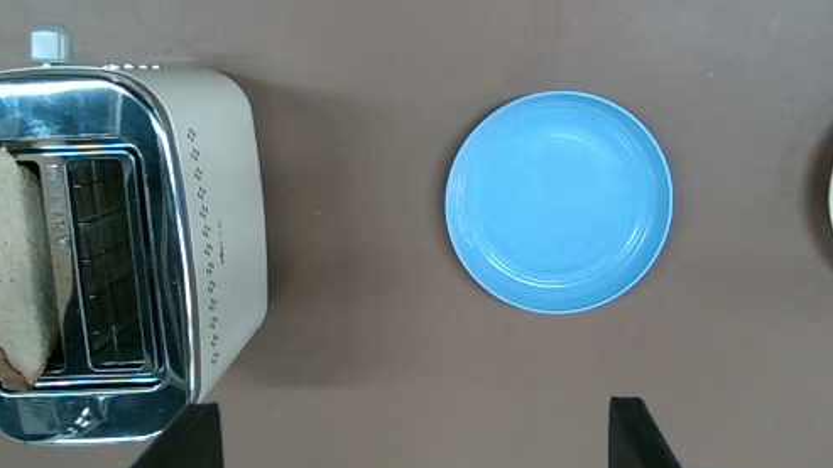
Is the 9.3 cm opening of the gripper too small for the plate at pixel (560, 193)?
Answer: yes
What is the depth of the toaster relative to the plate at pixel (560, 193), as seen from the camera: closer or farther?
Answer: closer
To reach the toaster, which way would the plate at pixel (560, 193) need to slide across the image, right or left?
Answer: left
